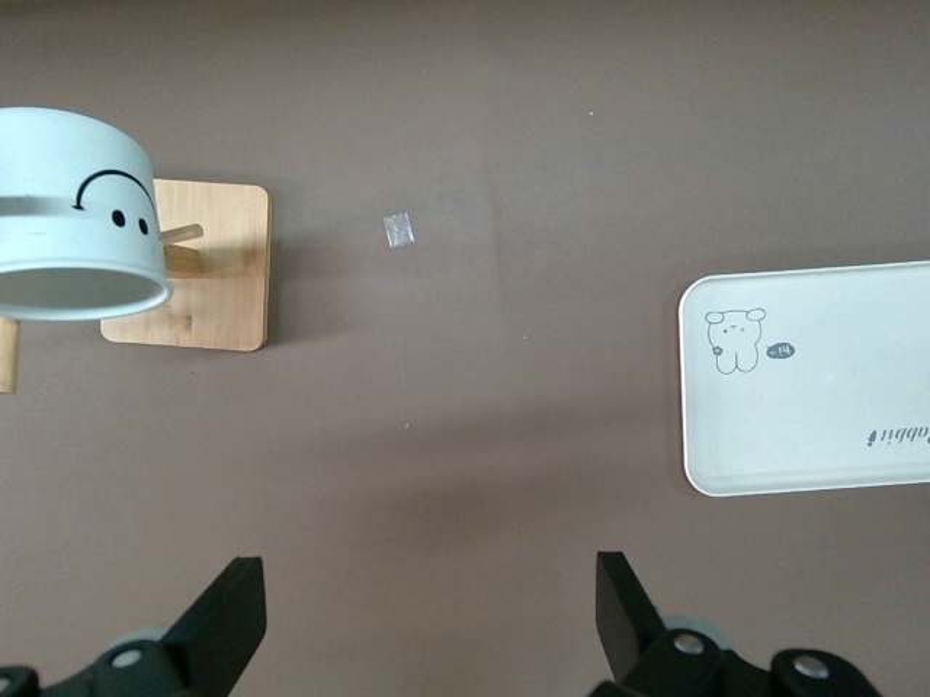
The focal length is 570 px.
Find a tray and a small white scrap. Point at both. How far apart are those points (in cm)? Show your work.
Tray: at (805, 363), depth ≈ 55.6 cm
Small white scrap: at (398, 228), depth ≈ 55.2 cm
Gap across the image ≈ 42.5 cm
Depth gap = 55.6 − 55.2 = 0.4 cm
Distance = √(gap across the image² + depth gap²) = √(42.5² + 0.4²) = 42.5 cm
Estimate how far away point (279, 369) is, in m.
0.564
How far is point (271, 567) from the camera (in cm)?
58.1
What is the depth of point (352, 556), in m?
0.579
